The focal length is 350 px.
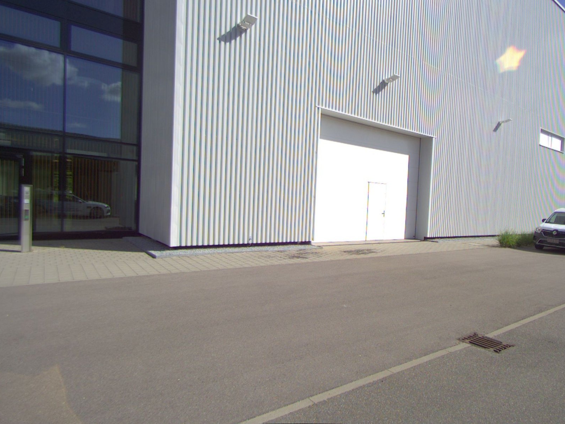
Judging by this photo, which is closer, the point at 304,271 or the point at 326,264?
the point at 304,271

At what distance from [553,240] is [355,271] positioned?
35.4 feet

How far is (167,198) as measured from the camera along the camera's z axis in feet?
29.5

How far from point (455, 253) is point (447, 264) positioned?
7.06 ft

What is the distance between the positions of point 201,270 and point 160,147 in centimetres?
426

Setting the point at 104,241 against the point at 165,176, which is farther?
the point at 104,241

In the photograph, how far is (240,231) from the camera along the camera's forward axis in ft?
33.0

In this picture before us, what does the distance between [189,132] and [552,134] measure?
2532 cm

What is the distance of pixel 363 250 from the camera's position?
34.4ft

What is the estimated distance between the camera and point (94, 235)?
1149 cm

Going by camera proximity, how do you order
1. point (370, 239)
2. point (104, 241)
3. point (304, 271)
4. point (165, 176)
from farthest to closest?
1. point (370, 239)
2. point (104, 241)
3. point (165, 176)
4. point (304, 271)

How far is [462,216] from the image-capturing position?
54.7 feet

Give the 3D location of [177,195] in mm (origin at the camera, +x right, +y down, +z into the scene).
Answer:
(-2657, -408, 8990)

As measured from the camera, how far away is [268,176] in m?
10.4

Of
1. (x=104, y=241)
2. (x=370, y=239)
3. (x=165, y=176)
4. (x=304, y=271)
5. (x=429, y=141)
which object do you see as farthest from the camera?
(x=429, y=141)

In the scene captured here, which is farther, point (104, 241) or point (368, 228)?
point (368, 228)

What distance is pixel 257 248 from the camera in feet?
32.2

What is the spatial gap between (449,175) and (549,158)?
1221 cm

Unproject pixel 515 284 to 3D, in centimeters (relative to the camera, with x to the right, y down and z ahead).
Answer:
(497, 148, 711)

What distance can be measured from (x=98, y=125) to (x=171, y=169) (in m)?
4.21

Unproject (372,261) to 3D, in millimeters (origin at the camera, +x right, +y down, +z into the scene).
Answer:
(2334, 1241, 8912)

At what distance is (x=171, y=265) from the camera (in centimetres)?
728

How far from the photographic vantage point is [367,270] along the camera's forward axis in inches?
307
